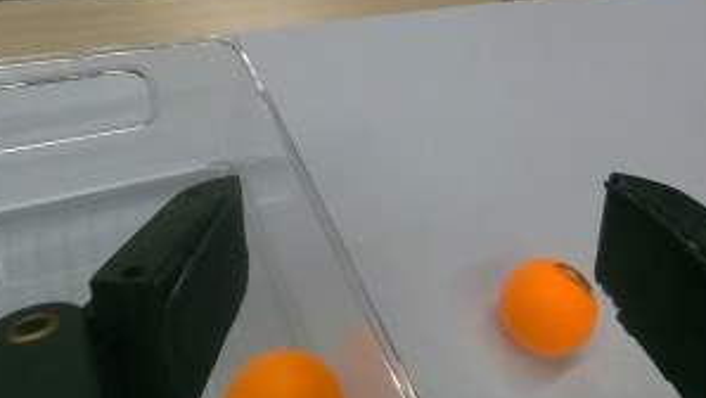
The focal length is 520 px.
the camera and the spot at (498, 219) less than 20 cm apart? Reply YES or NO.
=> NO.
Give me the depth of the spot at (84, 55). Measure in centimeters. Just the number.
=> 19.2
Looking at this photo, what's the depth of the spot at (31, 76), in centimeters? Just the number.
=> 18.6
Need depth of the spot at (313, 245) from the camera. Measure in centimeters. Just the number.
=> 17.7
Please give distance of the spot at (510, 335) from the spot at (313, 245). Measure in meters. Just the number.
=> 0.111
